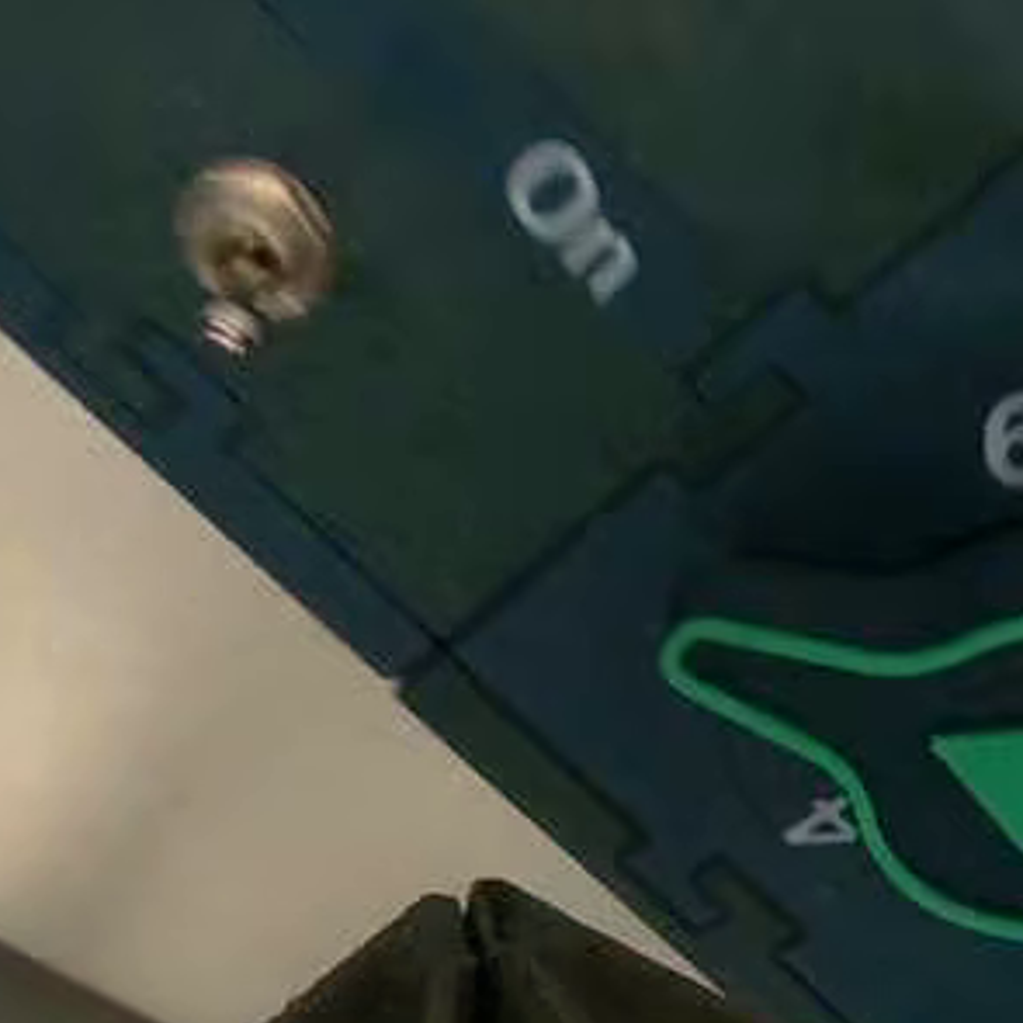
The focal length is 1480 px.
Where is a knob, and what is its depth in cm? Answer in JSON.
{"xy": [1010, 771], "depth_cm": 15.5}
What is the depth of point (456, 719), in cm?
19.3
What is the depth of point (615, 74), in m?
0.149
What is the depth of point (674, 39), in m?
0.146
